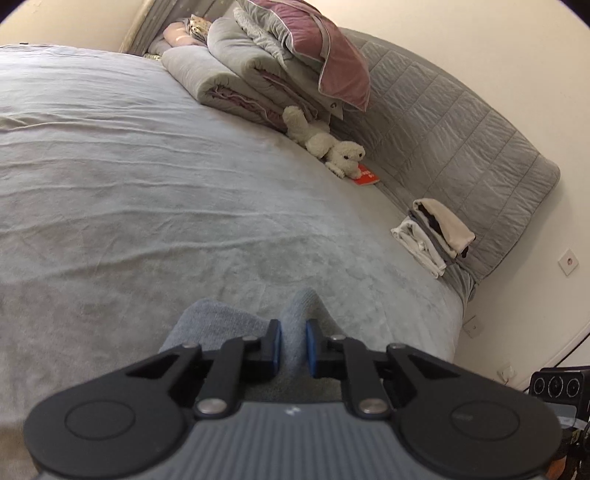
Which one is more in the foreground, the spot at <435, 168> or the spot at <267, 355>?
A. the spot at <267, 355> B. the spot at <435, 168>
A. the spot at <267, 355>
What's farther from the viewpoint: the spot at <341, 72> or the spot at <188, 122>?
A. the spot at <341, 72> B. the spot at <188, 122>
A. the spot at <341, 72>
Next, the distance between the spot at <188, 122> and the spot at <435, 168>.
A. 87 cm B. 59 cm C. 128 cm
A. 87 cm
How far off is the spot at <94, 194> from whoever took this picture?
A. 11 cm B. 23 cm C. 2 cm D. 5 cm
B. 23 cm
